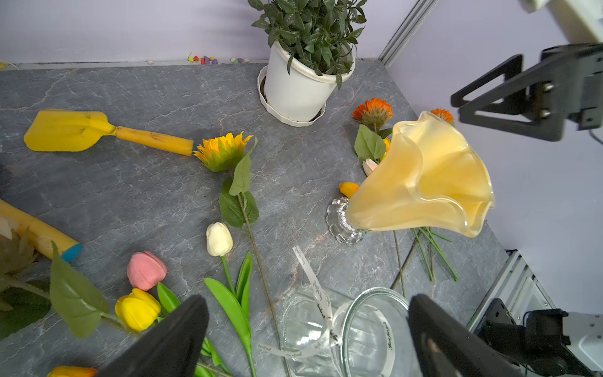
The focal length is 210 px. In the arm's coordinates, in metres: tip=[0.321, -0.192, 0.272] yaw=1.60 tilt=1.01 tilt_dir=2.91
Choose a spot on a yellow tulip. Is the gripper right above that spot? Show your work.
Yellow tulip: pixel (137, 307)
Going straight down, the gripper lands at: (238, 307)
Gap right in the picture ≈ -0.113 m
Gap up in the picture ≈ 0.000 m
Picture right, in the arm's axes = (cos(yaw), sin(yaw)) = (cos(1.60), sin(1.60)) = (-0.029, 1.000)
Picture up, in the arm's axes = (-sin(yaw), cos(yaw)) = (-1.000, -0.029)
Move = gap right * picture right + gap up * picture up = -0.113 * (-0.029, 1.000) + 0.000 * (-1.000, -0.029) = (0.003, -0.113) m
Goal = tip + move = (0.321, -0.192) + (0.003, -0.113) = (0.324, -0.305) m
Distance to move = sqrt(0.003^2 + (-0.113)^2) = 0.113 m
Lined up (within 0.02 m)? 0.113 >= 0.02, so no
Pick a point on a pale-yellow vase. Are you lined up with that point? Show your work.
Pale-yellow vase: pixel (417, 198)
Going straight down, the gripper lands at: (238, 307)
Gap right in the picture ≈ 0.147 m
Gap up in the picture ≈ 0.093 m
Picture right, in the arm's axes = (cos(yaw), sin(yaw)) = (cos(1.60), sin(1.60)) = (-0.029, 1.000)
Picture up, in the arm's axes = (-sin(yaw), cos(yaw)) = (-1.000, -0.029)
Move = gap right * picture right + gap up * picture up = 0.147 * (-0.029, 1.000) + 0.093 * (-1.000, -0.029) = (-0.097, 0.144) m
Goal = tip + move = (0.321, -0.192) + (-0.097, 0.144) = (0.224, -0.048) m
Distance to move = sqrt((-0.097)^2 + 0.144^2) = 0.174 m
Lined up (within 0.02 m)? 0.174 >= 0.02, so no
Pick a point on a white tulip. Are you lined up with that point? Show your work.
White tulip: pixel (218, 234)
Going straight down, the gripper lands at: (238, 307)
Gap right in the picture ≈ -0.041 m
Gap up in the picture ≈ 0.084 m
Picture right, in the arm's axes = (cos(yaw), sin(yaw)) = (cos(1.60), sin(1.60)) = (-0.029, 1.000)
Picture up, in the arm's axes = (-sin(yaw), cos(yaw)) = (-1.000, -0.029)
Move = gap right * picture right + gap up * picture up = -0.041 * (-0.029, 1.000) + 0.084 * (-1.000, -0.029) = (-0.083, -0.043) m
Goal = tip + move = (0.321, -0.192) + (-0.083, -0.043) = (0.238, -0.235) m
Distance to move = sqrt((-0.083)^2 + (-0.043)^2) = 0.093 m
Lined up (within 0.02 m)? 0.093 >= 0.02, so no
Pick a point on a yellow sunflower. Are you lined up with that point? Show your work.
Yellow sunflower: pixel (220, 153)
Going straight down, the gripper lands at: (238, 307)
Gap right in the picture ≈ -0.057 m
Gap up in the picture ≈ 0.196 m
Picture right, in the arm's axes = (cos(yaw), sin(yaw)) = (cos(1.60), sin(1.60)) = (-0.029, 1.000)
Picture up, in the arm's axes = (-sin(yaw), cos(yaw)) = (-1.000, -0.029)
Move = gap right * picture right + gap up * picture up = -0.057 * (-0.029, 1.000) + 0.196 * (-1.000, -0.029) = (-0.194, -0.063) m
Goal = tip + move = (0.321, -0.192) + (-0.194, -0.063) = (0.127, -0.255) m
Distance to move = sqrt((-0.194)^2 + (-0.063)^2) = 0.204 m
Lined up (within 0.02 m)? 0.204 >= 0.02, so no
